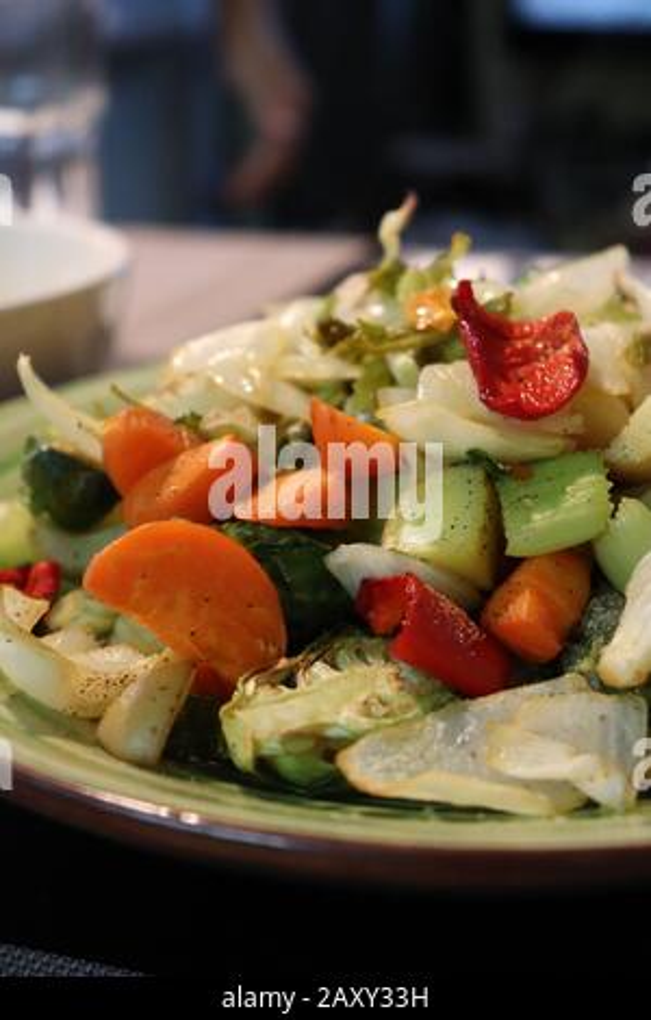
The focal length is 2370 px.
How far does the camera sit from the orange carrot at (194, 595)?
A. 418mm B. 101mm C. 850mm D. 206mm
A
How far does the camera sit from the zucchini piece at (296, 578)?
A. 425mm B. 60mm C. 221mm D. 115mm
A
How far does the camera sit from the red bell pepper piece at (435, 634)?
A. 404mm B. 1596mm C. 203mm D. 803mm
A
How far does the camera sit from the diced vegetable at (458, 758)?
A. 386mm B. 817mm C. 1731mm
A
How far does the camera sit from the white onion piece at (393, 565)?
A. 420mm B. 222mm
A
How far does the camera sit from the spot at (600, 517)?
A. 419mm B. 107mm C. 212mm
A
